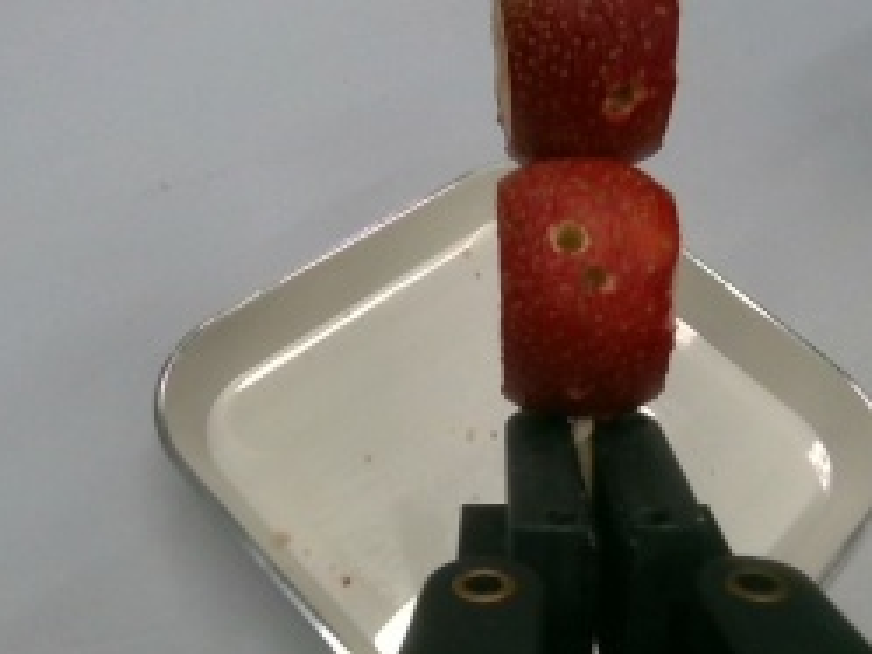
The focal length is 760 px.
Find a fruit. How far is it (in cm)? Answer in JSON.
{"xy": [586, 215], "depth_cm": 8.3}
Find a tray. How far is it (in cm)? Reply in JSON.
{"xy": [334, 410], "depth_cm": 20.2}
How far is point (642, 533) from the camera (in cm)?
7.4
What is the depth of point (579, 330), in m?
0.085
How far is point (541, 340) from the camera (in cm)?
8.7
